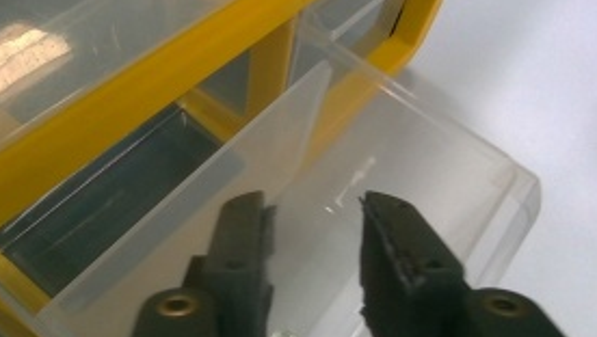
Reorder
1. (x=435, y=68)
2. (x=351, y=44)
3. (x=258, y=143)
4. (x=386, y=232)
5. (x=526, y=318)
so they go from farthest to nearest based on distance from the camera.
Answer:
1. (x=435, y=68)
2. (x=351, y=44)
3. (x=258, y=143)
4. (x=386, y=232)
5. (x=526, y=318)

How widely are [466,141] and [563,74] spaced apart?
0.350 feet

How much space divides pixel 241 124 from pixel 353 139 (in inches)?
3.16

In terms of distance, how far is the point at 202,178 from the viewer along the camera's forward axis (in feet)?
0.423

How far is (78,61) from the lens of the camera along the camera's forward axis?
10.6 centimetres

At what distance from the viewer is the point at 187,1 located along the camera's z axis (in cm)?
12.5

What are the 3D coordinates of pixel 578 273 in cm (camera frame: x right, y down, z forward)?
(14.4, 5.5, 24.8)

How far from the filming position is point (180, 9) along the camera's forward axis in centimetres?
12.4

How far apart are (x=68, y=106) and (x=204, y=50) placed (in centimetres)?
3.9

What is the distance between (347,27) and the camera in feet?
0.587

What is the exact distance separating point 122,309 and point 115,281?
2.2cm

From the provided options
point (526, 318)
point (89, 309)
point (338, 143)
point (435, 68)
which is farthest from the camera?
point (435, 68)

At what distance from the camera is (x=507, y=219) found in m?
0.259

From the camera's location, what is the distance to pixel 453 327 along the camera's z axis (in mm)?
76

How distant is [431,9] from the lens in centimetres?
27.3

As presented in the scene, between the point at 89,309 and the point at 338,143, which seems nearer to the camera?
the point at 89,309

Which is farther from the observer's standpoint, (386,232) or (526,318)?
(386,232)

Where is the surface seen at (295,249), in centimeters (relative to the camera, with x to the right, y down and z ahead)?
(-0.2, 3.9, 22.5)

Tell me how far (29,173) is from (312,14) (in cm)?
10.4

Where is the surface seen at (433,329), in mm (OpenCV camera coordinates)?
(22, 26, 76)

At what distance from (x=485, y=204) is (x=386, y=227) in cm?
19.0

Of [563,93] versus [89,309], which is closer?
[89,309]

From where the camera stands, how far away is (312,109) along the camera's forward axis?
0.172 m
